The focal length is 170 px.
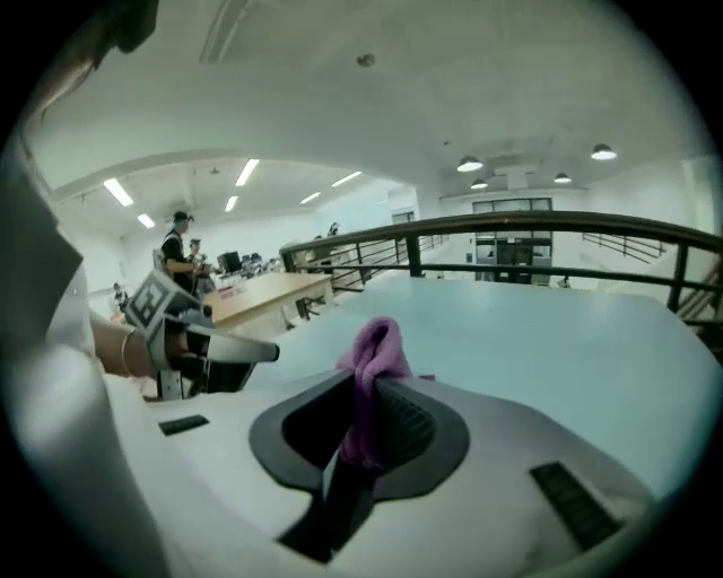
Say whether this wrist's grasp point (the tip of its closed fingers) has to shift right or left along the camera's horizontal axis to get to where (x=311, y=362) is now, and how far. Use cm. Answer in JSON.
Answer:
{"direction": "left", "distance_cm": 10.5}

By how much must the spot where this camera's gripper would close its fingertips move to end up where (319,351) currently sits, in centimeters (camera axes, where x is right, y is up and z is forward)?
(-9.6, -10.5, 27.1)

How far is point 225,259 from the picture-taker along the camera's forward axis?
3050 millimetres

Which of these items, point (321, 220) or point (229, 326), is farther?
point (321, 220)

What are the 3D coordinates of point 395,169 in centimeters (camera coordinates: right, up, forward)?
(69.0, 240.2, 314.5)

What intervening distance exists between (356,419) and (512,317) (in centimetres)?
46.7

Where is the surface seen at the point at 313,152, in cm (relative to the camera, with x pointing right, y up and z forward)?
(-63.9, 170.1, 183.5)

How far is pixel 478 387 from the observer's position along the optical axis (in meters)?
0.215

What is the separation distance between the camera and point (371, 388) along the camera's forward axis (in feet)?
0.308

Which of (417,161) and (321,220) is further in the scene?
(321,220)

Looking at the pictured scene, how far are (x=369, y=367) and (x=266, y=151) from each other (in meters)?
2.261

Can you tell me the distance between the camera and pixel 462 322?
39.3cm

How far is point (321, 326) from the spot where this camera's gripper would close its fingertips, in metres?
0.405

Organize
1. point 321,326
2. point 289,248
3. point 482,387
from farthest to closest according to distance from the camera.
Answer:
point 289,248
point 321,326
point 482,387

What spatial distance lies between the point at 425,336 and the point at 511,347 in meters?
0.186

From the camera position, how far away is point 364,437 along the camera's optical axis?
0.299 feet

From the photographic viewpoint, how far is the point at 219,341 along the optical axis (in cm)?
14.1

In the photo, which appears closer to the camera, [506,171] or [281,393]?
[281,393]

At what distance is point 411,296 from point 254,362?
1.764 ft

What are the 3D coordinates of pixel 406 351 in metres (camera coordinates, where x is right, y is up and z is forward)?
(0.090, -0.141, 0.338)

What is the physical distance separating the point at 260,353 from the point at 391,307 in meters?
0.433

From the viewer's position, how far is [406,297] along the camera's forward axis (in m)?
0.602

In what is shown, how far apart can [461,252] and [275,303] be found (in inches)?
252.50

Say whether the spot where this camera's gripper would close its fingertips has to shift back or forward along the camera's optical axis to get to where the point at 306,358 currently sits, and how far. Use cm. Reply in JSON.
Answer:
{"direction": "forward", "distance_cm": 25.1}

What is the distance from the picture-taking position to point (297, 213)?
571.6 cm

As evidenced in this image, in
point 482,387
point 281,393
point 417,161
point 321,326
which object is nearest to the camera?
point 281,393

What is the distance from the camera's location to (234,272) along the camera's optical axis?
3.235 metres
